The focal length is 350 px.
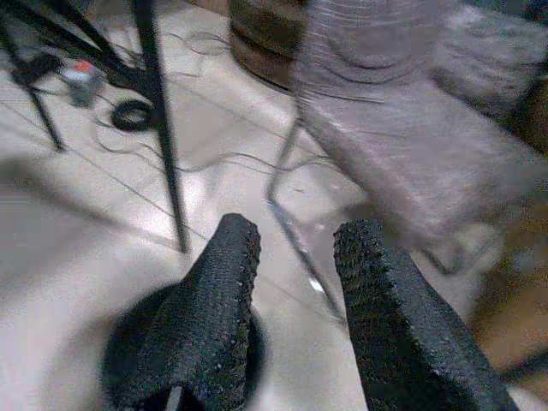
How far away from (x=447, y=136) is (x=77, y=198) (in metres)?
0.951

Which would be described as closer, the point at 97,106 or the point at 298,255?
the point at 298,255

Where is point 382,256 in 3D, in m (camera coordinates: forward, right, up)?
(0.077, 0.024, -0.012)

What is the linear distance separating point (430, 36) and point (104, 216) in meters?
0.944

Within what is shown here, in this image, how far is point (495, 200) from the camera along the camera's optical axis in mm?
595

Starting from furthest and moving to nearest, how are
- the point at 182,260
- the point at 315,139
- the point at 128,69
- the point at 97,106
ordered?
1. the point at 97,106
2. the point at 182,260
3. the point at 315,139
4. the point at 128,69

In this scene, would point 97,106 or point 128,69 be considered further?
point 97,106

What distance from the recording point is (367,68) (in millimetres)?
772

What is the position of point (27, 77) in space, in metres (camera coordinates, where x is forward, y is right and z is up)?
(0.896, -0.642, 0.327)

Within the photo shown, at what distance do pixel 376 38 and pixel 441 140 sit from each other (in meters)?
0.266

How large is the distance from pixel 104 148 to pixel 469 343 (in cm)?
122.2

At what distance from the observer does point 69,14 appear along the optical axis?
48.4cm

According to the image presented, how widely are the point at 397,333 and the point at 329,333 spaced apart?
800mm

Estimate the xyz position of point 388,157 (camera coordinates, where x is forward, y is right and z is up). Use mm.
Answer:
(614, 202, 82)

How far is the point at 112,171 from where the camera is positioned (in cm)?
105.4

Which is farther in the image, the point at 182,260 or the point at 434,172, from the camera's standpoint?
the point at 182,260

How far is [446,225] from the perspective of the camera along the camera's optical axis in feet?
1.767

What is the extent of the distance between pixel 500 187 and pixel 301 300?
1.611 ft

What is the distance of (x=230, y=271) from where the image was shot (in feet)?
0.235

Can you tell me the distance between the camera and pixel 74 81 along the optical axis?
1.182 m

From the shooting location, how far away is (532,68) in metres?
0.979

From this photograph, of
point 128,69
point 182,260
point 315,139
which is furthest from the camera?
point 182,260

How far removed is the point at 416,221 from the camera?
0.534m
